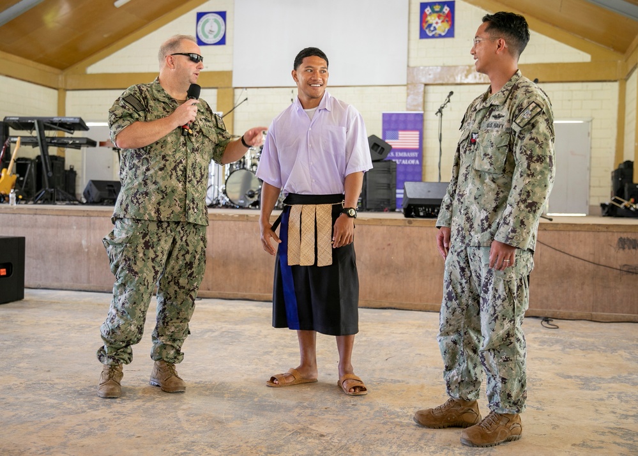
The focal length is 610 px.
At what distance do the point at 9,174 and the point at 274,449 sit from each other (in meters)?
8.54

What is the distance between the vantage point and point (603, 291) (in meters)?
4.59

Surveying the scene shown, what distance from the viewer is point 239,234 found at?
207 inches

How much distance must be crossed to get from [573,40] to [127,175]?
10.9 meters

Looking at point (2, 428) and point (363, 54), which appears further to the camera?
point (363, 54)

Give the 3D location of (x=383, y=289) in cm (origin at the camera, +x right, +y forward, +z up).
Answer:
(53, 500, -51)

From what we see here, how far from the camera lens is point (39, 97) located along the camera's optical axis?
13.3 metres

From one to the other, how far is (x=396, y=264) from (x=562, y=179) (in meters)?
7.97

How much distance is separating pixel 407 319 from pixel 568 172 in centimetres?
839

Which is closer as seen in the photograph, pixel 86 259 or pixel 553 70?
pixel 86 259

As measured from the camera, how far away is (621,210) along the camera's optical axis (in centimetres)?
907

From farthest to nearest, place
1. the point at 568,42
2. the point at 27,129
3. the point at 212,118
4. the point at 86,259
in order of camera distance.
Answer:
1. the point at 568,42
2. the point at 27,129
3. the point at 86,259
4. the point at 212,118

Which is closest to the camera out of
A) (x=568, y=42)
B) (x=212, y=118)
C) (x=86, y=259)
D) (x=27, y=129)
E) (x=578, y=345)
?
(x=212, y=118)

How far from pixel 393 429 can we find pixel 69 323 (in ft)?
9.14

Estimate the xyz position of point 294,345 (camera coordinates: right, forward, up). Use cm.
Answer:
(-15, 367, -71)

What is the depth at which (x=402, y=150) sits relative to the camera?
476 inches

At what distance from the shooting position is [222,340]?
150 inches

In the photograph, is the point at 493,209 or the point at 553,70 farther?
the point at 553,70

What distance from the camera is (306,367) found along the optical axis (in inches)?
115

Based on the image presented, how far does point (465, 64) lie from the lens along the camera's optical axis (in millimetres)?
11852

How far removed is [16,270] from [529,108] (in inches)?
174

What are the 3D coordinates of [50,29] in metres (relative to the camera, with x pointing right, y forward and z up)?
(-5.36, 12.15, 3.95)

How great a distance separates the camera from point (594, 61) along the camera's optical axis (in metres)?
11.4
